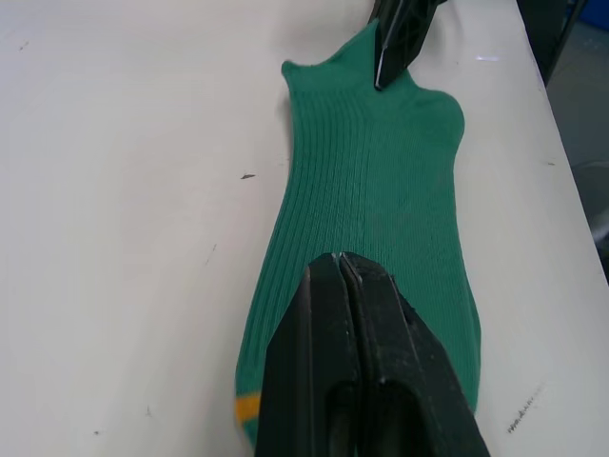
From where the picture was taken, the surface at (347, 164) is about 15.0 centimetres away.
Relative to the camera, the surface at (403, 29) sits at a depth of 18.6 centimetres.
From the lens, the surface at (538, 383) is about 12.8 centimetres away.
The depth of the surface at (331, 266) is 8.2 centimetres.
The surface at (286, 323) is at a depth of 6.9 centimetres.
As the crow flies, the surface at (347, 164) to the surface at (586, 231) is 11.7 centimetres.
